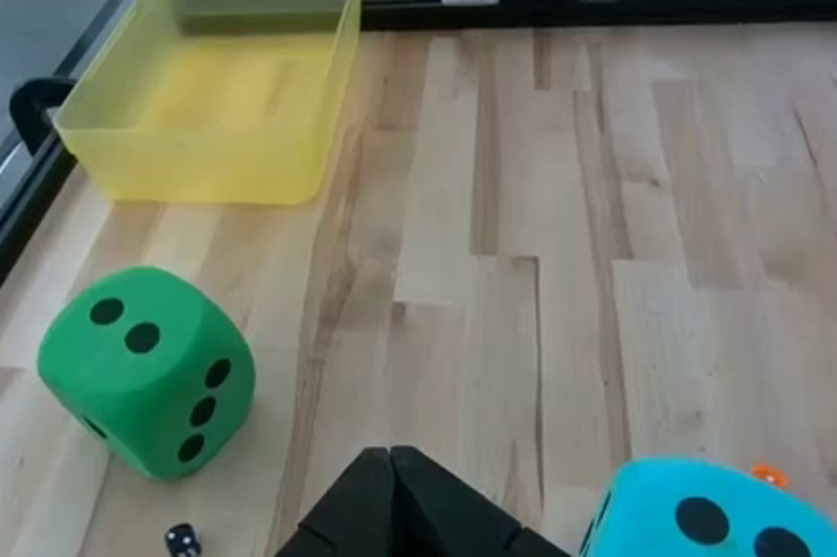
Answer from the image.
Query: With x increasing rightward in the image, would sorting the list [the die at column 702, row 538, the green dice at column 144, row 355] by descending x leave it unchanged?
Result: yes
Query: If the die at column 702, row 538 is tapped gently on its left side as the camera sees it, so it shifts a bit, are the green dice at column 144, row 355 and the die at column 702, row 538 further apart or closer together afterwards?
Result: further apart
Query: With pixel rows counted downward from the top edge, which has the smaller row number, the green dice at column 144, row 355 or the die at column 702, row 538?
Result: the green dice
